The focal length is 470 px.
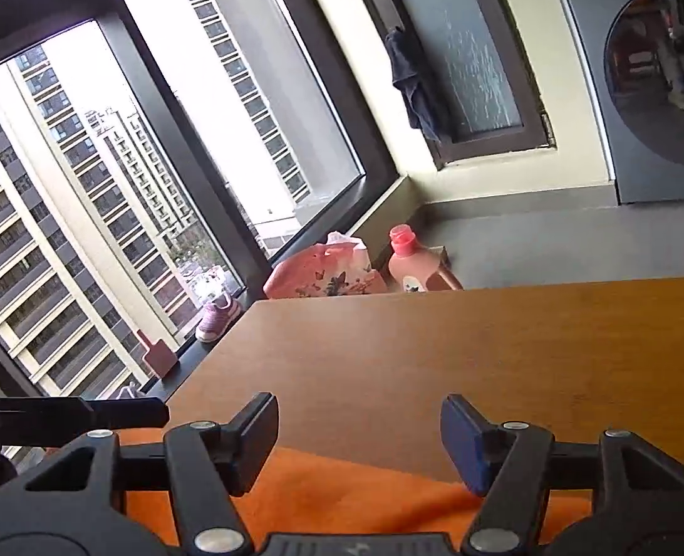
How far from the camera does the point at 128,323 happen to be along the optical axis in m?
1.081

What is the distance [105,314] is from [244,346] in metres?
0.722

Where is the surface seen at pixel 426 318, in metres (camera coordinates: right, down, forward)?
(0.070, 0.034, 0.385)

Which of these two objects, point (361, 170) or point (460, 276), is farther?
point (361, 170)

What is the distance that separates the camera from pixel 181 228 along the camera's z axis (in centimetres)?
120.9

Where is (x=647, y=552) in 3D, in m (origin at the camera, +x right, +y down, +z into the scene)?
(0.039, 0.035, 0.042)

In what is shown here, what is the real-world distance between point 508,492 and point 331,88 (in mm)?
1705

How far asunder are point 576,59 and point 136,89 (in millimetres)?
1216

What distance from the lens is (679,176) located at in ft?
3.580

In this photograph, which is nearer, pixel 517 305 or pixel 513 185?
pixel 517 305

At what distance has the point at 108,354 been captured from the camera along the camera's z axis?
1033 mm

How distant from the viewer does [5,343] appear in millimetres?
827

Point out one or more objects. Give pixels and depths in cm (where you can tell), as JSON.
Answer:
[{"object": "big window", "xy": [38, 183]}, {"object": "pink bag", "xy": [320, 271], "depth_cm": 109.6}, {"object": "flat orange garment", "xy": [351, 490]}, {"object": "table", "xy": [539, 346], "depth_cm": 29.9}, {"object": "pink detergent bottle", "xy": [414, 264], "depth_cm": 108.1}]

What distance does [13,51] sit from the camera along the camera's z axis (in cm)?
79.3

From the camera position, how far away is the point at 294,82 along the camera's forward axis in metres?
1.696

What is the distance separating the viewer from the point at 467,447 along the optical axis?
0.101 meters

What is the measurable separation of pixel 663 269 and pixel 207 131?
130.0 centimetres

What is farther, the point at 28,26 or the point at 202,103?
the point at 202,103
